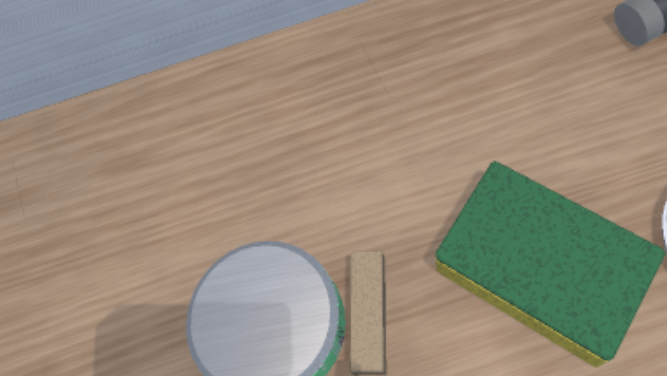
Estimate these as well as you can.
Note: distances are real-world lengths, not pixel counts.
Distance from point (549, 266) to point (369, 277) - 0.098 metres
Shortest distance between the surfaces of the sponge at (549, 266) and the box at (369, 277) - 0.030 metres
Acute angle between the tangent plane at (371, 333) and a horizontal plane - 0 deg
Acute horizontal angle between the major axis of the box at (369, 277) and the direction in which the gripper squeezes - 89 deg
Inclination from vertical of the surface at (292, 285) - 90 deg
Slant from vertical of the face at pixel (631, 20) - 1 deg
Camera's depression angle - 67 deg
